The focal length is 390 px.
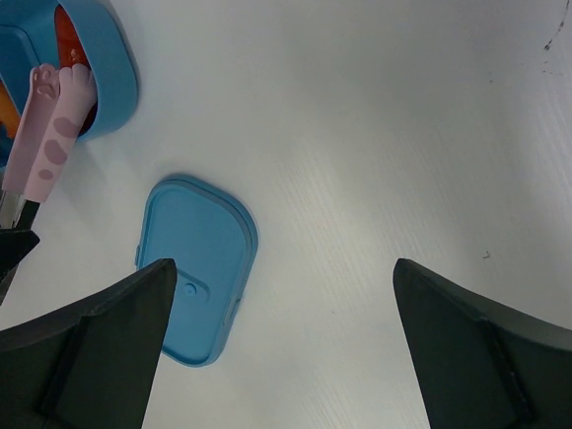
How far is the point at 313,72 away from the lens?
240 millimetres

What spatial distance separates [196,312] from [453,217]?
226mm

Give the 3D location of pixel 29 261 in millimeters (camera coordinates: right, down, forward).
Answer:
(-281, 52, 420)

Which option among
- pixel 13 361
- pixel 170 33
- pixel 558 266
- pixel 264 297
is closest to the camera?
pixel 13 361

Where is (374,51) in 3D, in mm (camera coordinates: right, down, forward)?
(51, -94, 223)

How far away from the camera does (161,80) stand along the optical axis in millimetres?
281

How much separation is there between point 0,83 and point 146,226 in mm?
167

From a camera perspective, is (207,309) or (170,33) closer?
(170,33)

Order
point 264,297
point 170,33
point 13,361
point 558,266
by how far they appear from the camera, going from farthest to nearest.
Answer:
point 264,297
point 170,33
point 558,266
point 13,361

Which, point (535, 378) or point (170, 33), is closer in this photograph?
point (535, 378)

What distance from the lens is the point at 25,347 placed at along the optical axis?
6.6 cm

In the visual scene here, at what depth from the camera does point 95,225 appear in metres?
0.36

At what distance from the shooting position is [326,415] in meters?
0.34

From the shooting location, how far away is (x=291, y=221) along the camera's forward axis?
28.3 cm

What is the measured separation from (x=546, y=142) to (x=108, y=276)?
374mm

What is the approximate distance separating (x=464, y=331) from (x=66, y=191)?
1.208 feet

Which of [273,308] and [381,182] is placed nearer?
[381,182]

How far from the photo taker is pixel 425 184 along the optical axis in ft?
0.78

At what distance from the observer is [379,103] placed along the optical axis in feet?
0.76

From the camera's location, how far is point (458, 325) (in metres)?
0.09

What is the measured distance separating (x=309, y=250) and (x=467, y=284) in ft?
0.36

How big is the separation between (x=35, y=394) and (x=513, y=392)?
8.7 centimetres

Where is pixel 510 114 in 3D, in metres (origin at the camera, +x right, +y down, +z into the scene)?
(0.123, -0.055, 0.209)
